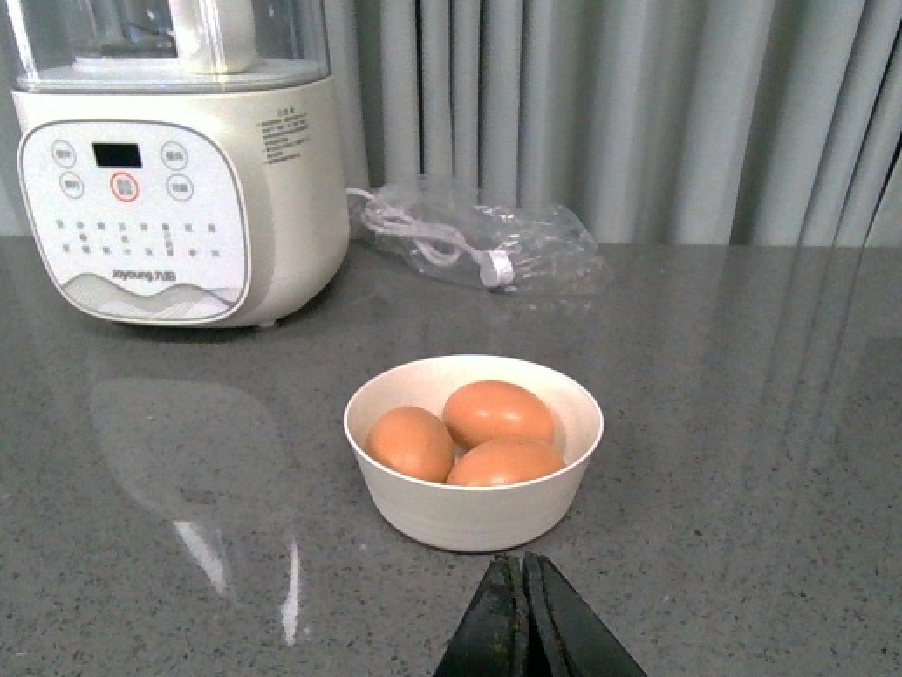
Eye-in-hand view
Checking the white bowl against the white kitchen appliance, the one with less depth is the white bowl.
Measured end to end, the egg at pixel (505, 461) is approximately 1.9 inches.
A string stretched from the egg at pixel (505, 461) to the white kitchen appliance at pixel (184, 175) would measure 11.2 inches.
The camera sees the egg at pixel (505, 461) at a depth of 11.6 inches.
